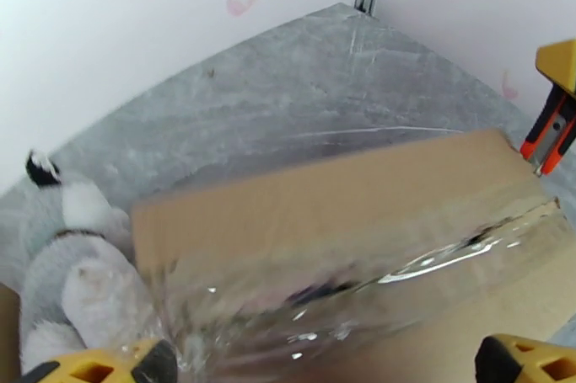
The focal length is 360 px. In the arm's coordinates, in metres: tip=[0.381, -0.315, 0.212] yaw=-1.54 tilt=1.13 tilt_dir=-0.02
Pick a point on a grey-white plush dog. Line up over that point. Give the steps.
Grey-white plush dog: pixel (67, 292)
Going straight down, the gripper lands at: (321, 376)
Error right in the picture ≈ -0.156 m
Error up in the picture ≈ 0.031 m
Picture right, in the arm's axes = (cos(yaw), sin(yaw)) = (cos(-1.54), sin(-1.54)) = (0.031, -1.000)
Picture up, in the arm's axes = (-sin(yaw), cos(yaw)) = (1.000, 0.031)
Move = error right × picture right + error up × picture up = -0.156 × (0.031, -1.000) + 0.031 × (1.000, 0.031) = (0.026, 0.157) m
New position = tip + move = (0.381, -0.315) + (0.026, 0.157) = (0.407, -0.158) m
Distance to move = √(0.026² + 0.157²) = 0.159 m
Lined up before moving (within 0.02 m)? 0.159 ≥ 0.02, so no
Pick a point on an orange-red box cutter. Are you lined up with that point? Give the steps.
Orange-red box cutter: pixel (551, 132)
Going straight down, the gripper lands at: (321, 376)
Error right in the picture ≈ 0.157 m
Error up in the picture ≈ 0.140 m
Picture right, in the arm's axes = (cos(yaw), sin(yaw)) = (cos(-1.54), sin(-1.54)) = (0.031, -1.000)
Picture up, in the arm's axes = (-sin(yaw), cos(yaw)) = (1.000, 0.031)
Move = error right × picture right + error up × picture up = 0.157 × (0.031, -1.000) + 0.140 × (1.000, 0.031) = (0.145, -0.153) m
New position = tip + move = (0.381, -0.315) + (0.145, -0.153) = (0.526, -0.468) m
Distance to move = √(0.145² + (-0.153)²) = 0.211 m
Lined up (within 0.02 m)? 0.211 ≥ 0.02, so no
